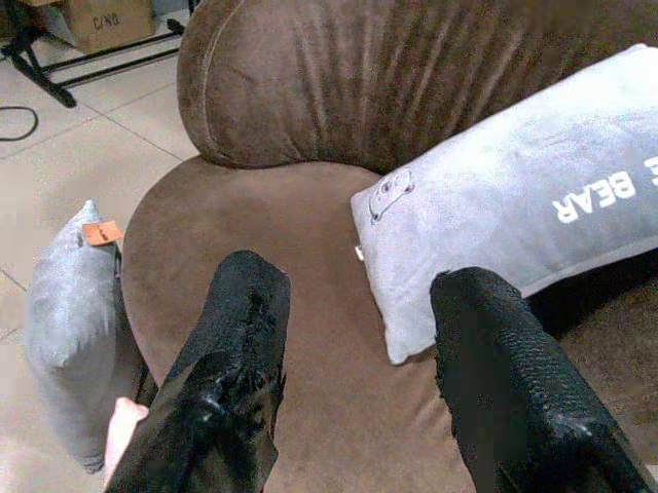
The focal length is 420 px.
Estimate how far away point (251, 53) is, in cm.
61.9
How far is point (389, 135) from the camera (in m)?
0.706
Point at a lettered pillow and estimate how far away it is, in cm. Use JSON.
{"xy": [540, 195], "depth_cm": 40.0}
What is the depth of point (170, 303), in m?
0.519
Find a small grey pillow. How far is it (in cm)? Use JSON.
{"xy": [83, 354], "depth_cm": 49.5}
